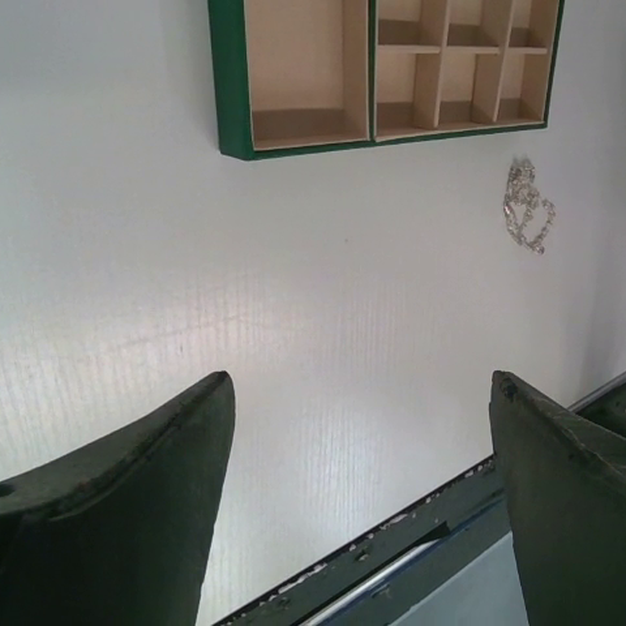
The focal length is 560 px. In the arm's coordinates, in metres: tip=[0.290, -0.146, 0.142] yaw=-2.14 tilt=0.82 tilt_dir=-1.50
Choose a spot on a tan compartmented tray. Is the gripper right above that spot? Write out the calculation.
Tan compartmented tray: at (462, 48)
Spot straight below the gripper: (160, 258)
Gap right in the picture ≈ 0.164 m
Gap up in the picture ≈ 0.083 m
Picture right, in the arm's axes = (cos(yaw), sin(yaw)) = (cos(-2.14), sin(-2.14)) = (-0.539, -0.842)
Picture up, in the arm's axes = (-sin(yaw), cos(yaw)) = (0.842, -0.539)
Move = gap right * picture right + gap up * picture up = 0.164 * (-0.539, -0.842) + 0.083 * (0.842, -0.539) = (-0.019, -0.183) m
New position = tip + move = (0.290, -0.146) + (-0.019, -0.183) = (0.271, -0.329) m
Distance to move = sqrt((-0.019)^2 + (-0.183)^2) = 0.184 m
Lined up (within 0.02 m)? 0.184 >= 0.02, so no
